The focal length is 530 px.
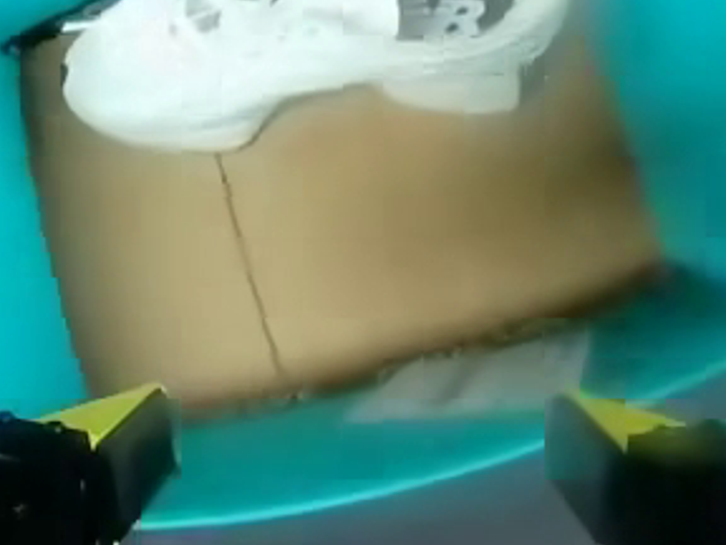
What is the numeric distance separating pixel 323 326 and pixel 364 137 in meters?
0.117

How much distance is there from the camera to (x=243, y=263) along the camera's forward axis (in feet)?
1.056

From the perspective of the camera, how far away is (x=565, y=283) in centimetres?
31.5

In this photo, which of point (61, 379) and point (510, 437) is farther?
point (61, 379)

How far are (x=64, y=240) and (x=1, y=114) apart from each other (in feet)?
0.321

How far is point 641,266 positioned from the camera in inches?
12.29

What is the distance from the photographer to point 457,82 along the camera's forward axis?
274 millimetres

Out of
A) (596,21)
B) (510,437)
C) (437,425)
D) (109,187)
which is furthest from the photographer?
(109,187)

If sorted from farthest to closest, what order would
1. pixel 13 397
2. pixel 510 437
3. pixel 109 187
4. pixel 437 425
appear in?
pixel 109 187 > pixel 13 397 > pixel 437 425 > pixel 510 437

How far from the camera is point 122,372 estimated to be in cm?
33.0

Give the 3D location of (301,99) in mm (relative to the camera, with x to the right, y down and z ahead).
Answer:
(-38, -105, 311)

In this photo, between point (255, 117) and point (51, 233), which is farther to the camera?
point (51, 233)

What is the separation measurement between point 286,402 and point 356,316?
69 mm

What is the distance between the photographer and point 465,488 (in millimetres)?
339

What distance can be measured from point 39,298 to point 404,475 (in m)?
0.260

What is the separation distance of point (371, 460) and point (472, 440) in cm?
4.0

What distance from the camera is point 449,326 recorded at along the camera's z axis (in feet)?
1.049

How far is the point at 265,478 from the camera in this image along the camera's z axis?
20.9cm

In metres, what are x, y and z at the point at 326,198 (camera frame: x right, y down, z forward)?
(-0.022, -0.044, 0.317)

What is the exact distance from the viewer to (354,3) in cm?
21.5

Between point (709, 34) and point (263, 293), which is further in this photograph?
point (263, 293)

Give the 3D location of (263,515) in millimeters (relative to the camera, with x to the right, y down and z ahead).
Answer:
(-36, 90, 180)

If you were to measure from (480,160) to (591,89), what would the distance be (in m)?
0.090
